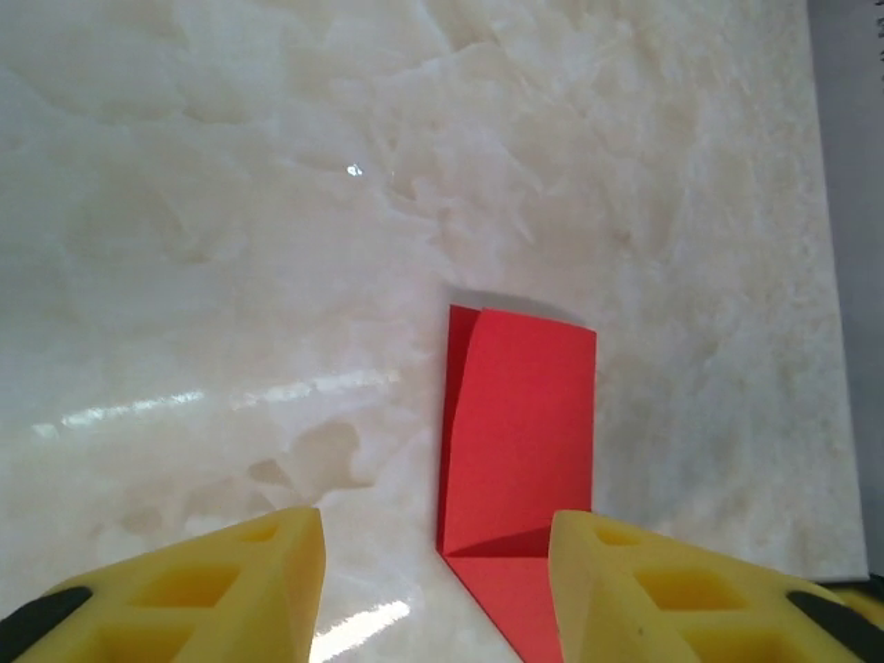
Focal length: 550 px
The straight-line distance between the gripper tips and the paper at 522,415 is 154 millimeters.
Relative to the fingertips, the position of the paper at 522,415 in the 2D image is higher.
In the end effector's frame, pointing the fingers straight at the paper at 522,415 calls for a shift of 38 millimeters right and 66 millimeters down.
